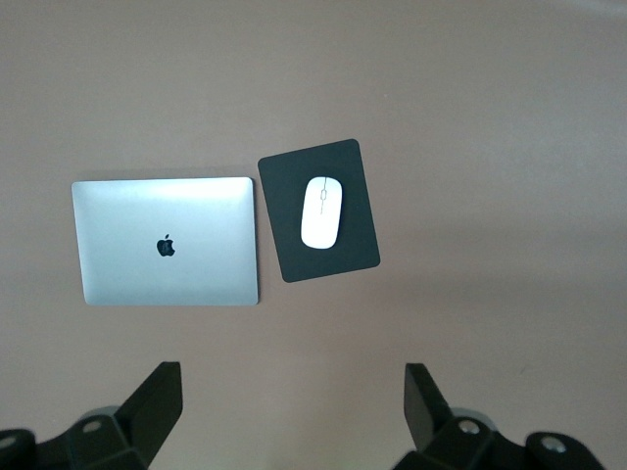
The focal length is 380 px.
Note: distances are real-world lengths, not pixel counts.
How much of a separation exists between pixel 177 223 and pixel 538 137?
586 mm

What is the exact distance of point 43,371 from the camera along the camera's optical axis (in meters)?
0.680

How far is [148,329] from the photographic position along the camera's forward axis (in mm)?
659

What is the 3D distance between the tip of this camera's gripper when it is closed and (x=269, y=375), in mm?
531

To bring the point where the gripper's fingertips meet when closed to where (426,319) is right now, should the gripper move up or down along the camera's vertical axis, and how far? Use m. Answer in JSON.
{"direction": "down", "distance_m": 0.072}

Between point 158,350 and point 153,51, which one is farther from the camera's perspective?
point 158,350

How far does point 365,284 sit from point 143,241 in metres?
0.375

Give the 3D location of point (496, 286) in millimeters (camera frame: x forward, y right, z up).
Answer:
(619, 294, -77)

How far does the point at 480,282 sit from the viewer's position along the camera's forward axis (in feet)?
2.032

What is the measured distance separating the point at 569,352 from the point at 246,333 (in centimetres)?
54.4

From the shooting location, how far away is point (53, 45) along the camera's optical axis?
1.965 ft

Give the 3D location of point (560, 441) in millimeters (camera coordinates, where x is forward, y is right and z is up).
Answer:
(95, 62, -51)

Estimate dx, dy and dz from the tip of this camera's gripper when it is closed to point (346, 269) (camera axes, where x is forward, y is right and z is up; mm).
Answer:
(463, 59, 12)

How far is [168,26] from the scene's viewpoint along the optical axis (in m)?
0.586

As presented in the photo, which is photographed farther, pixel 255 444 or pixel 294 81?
pixel 255 444

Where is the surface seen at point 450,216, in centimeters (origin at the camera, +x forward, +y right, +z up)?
(60.7, 21.4, 3.6)

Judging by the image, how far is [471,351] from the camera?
636 mm

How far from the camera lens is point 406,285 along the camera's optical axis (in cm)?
62.6

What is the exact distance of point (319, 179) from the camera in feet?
1.945

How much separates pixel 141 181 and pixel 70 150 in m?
0.134

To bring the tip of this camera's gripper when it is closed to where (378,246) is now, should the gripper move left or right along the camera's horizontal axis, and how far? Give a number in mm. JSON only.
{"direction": "right", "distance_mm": 111}

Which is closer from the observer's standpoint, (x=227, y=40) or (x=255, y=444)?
(x=227, y=40)

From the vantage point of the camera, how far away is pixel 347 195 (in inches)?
23.99

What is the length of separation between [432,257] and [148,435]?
552 mm

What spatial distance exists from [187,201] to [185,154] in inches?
3.00
